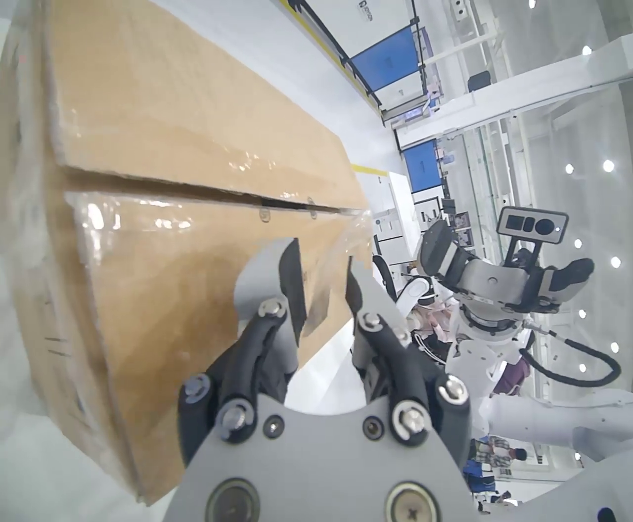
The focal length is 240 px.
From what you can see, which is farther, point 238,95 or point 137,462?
point 238,95

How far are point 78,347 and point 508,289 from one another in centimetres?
30.2

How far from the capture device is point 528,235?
0.258 meters

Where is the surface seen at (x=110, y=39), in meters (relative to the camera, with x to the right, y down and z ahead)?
(-0.091, -0.094, 0.089)

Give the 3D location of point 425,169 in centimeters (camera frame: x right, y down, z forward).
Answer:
(258.3, -231.0, 593.8)

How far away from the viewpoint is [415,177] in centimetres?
608.4

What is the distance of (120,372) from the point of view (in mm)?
78

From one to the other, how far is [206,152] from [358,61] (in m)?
4.421

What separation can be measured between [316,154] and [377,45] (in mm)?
4151

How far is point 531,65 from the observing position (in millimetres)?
3734

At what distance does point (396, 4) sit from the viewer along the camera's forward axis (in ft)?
8.196

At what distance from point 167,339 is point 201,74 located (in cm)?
14.2

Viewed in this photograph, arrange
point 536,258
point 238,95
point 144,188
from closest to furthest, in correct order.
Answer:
point 144,188, point 238,95, point 536,258

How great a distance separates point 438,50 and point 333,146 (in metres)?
6.134

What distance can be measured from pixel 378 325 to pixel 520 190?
677.9 centimetres

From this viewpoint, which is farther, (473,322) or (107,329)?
(473,322)

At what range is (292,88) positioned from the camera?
77.96 inches

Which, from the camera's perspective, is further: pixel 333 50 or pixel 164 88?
pixel 333 50

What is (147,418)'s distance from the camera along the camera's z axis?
0.273 ft

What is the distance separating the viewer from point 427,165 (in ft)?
19.339

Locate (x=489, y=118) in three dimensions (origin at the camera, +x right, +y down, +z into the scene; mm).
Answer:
(3222, -2763, 4369)

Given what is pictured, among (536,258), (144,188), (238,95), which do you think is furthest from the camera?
(536,258)

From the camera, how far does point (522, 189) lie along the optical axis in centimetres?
501.6
